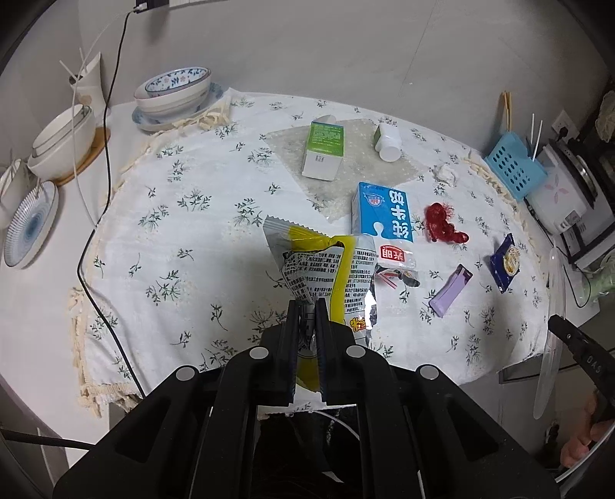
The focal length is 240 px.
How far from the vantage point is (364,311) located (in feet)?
0.498

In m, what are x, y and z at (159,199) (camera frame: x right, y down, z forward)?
(-0.200, -0.073, 0.274)

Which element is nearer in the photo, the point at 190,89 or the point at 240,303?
the point at 240,303

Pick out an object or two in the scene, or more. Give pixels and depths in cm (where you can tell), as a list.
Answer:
- red mesh net (442, 223)
- crumpled yellow-and-silver snack wrapper (327, 269): 13.4 cm
- green-and-white carton (323, 150): 28.1 cm
- blue-and-white milk carton (384, 219): 25.9 cm
- small white bottle (388, 142): 34.2 cm

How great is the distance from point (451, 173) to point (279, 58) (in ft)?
1.344

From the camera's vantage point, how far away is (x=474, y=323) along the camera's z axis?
25.9cm

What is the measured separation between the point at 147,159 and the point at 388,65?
49.3 centimetres

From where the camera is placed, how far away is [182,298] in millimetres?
222

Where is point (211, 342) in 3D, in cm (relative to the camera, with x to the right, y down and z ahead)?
(-9.3, 8.8, 20.8)

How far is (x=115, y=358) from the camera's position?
0.571 feet

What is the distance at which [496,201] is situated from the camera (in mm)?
405

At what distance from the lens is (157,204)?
27.0cm

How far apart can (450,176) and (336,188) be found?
0.791ft

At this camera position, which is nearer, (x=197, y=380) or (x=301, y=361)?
(x=197, y=380)

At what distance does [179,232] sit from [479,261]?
0.441 m

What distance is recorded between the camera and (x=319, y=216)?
0.298 m

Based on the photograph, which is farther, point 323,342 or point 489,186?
point 489,186

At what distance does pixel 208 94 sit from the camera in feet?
1.214
